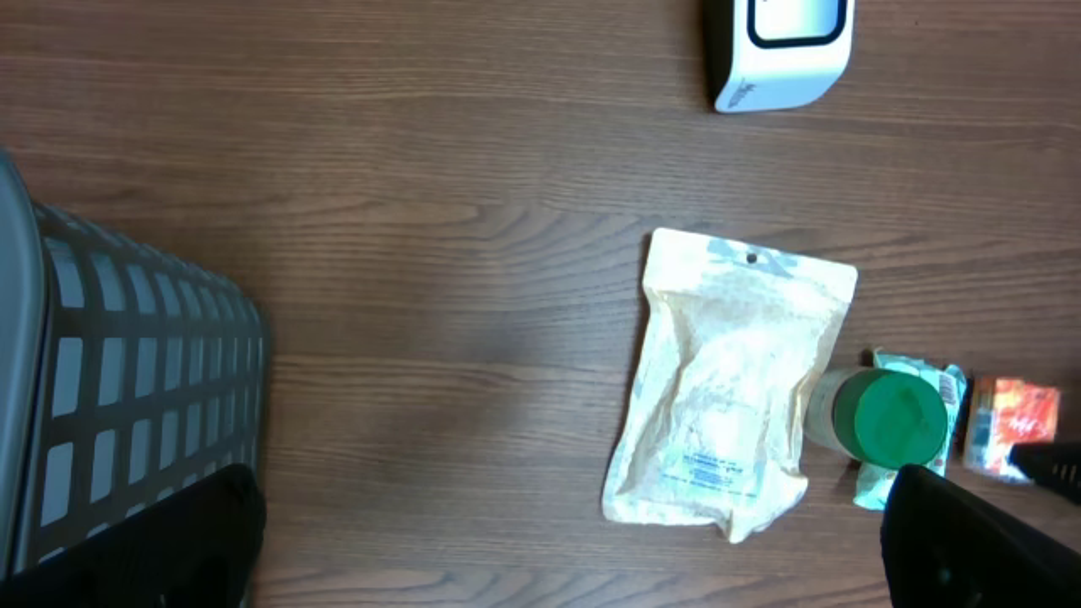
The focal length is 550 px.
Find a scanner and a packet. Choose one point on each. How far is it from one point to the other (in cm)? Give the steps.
Scanner: at (777, 48), depth ≈ 38.5 cm
Packet: at (1010, 419), depth ≈ 41.4 cm
Offset across the image ≈ 33.0 cm
Depth offset = 41.4 - 38.5 = 2.9 cm
Straight-line distance = √(offset across the image² + depth offset²) = √(33.0² + 2.9²) = 33.1 cm
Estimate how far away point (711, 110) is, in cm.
44.7
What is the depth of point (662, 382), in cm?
42.0
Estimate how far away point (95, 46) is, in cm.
41.8
